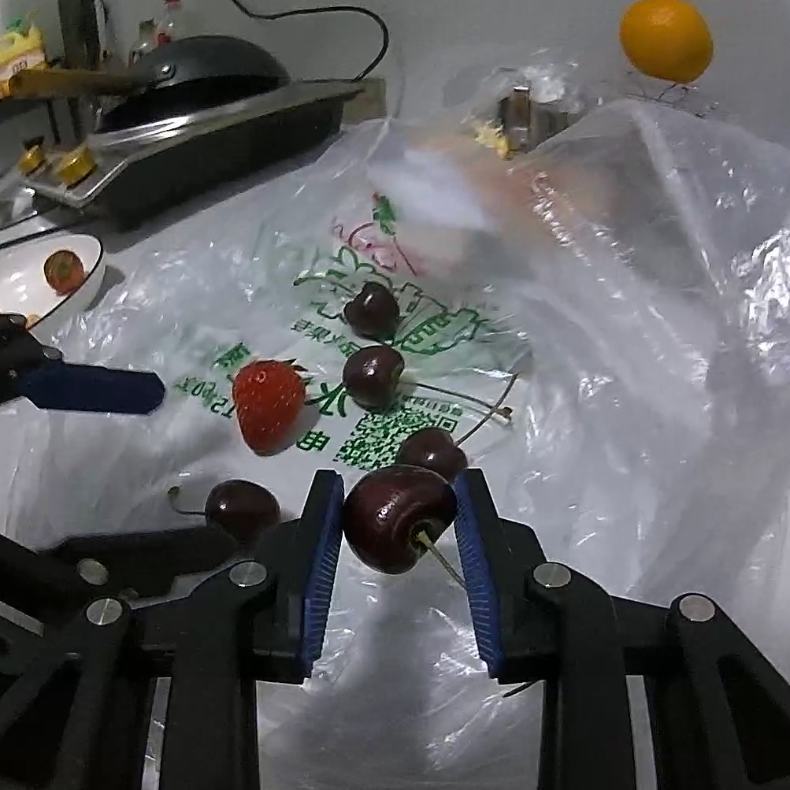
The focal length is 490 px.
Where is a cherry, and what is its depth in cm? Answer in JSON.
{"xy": [397, 526], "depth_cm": 10.9}
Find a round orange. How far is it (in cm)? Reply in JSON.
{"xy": [666, 38], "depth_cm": 31.9}
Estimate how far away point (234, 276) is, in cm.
27.7
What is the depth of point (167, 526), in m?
0.174
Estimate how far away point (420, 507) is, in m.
0.111
